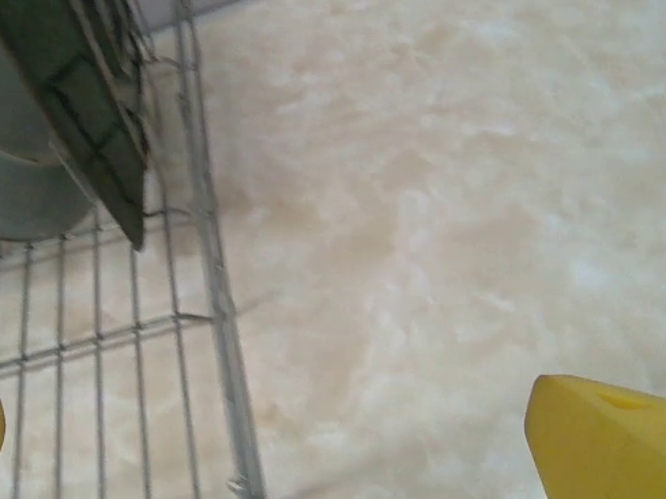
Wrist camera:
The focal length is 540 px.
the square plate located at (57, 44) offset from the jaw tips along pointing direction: 0.165m
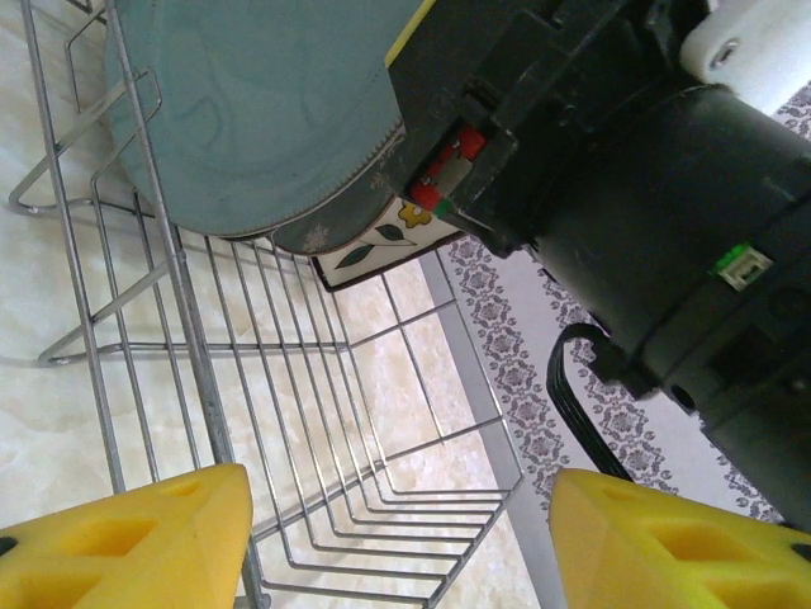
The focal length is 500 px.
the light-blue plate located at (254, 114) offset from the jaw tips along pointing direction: 0.199m
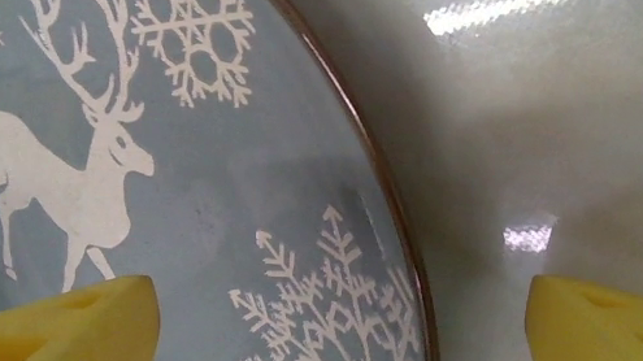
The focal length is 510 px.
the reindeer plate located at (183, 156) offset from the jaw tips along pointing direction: 0.044m
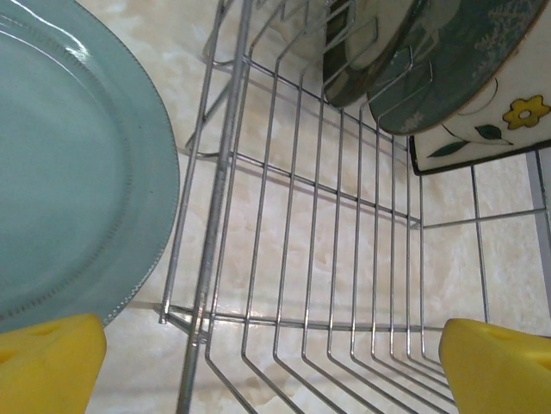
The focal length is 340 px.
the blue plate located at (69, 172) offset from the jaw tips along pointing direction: 0.114m
